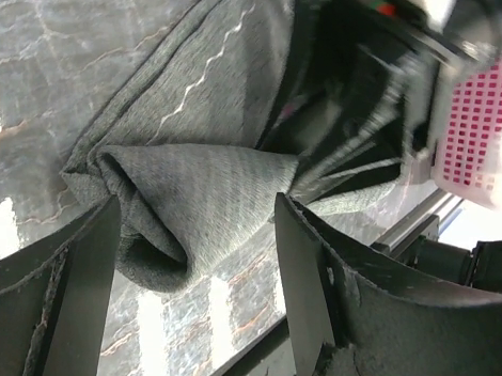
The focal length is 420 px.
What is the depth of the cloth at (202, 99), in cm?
22.1
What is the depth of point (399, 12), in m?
0.175
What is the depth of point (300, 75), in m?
0.218
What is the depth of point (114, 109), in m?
0.194
